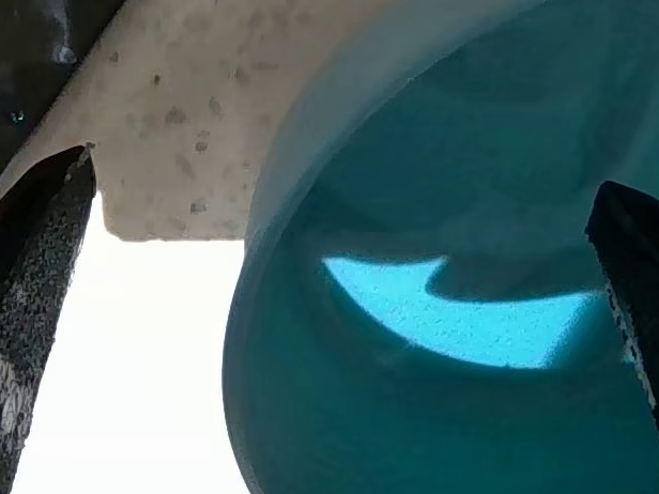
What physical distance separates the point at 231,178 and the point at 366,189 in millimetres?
28

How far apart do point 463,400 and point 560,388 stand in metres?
0.02

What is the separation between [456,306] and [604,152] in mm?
45

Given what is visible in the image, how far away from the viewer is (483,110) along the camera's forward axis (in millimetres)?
138

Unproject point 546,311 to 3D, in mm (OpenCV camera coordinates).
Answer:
(48, 14, 161)

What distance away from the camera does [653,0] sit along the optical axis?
0.13 metres

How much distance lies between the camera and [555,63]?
0.13 metres

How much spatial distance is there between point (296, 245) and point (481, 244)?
0.04 m

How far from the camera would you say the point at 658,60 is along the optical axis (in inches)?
5.31

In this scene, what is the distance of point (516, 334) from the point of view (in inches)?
6.42

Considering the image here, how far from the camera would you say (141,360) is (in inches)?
6.39

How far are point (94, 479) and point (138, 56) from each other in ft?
0.36

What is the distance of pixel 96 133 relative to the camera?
13.5 cm

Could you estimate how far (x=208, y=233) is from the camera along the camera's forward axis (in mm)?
149

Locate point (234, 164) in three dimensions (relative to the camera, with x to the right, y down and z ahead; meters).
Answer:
(-0.020, -0.017, 0.143)

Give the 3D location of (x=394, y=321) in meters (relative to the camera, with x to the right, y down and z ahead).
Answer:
(0.014, 0.016, 0.159)

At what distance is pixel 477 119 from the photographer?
0.14m

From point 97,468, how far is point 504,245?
0.373 ft
